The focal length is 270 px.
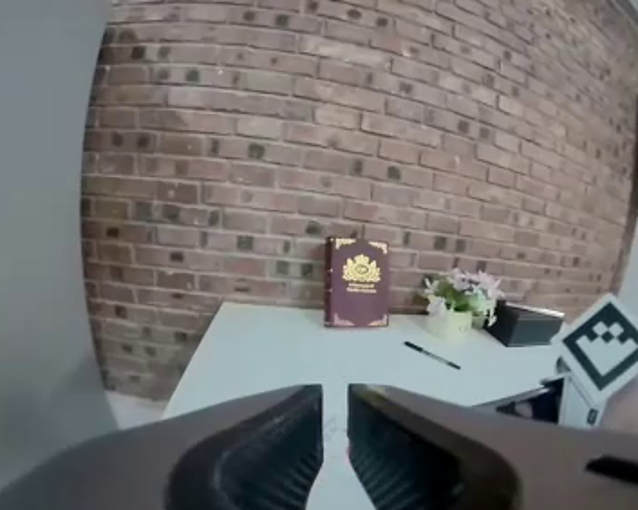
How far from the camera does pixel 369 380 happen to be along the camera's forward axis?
476 mm

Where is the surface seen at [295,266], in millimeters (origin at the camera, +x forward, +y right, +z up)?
(720, -63, -31)

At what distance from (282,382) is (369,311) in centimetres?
28.8

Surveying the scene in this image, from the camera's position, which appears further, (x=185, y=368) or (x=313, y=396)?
(x=185, y=368)

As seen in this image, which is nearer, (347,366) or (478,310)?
(347,366)

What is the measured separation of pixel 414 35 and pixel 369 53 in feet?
0.509

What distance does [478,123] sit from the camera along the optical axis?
0.683m

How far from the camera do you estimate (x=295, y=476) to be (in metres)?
0.084

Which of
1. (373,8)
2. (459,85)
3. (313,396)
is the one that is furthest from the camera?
(459,85)

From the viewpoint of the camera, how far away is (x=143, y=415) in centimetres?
75.1

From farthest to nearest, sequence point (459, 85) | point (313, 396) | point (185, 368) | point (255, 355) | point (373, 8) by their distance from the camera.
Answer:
point (185, 368), point (459, 85), point (373, 8), point (255, 355), point (313, 396)

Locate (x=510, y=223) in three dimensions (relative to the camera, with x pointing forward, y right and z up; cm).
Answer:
(77.6, 63.0, 10.1)

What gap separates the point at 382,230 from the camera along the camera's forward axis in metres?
0.725

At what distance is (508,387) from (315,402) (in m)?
0.579

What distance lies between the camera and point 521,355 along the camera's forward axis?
1.900 feet

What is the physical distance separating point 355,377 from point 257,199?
1.525 ft

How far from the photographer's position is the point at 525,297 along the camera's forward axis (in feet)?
2.821

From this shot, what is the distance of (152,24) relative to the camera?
0.509 m

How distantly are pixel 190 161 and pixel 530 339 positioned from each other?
1.009 meters

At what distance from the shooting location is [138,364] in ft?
2.392

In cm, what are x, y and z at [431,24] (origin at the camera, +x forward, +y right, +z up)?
(59.3, 31.5, 65.8)

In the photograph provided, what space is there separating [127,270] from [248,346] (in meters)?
0.423

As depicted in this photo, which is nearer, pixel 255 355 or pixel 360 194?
pixel 255 355
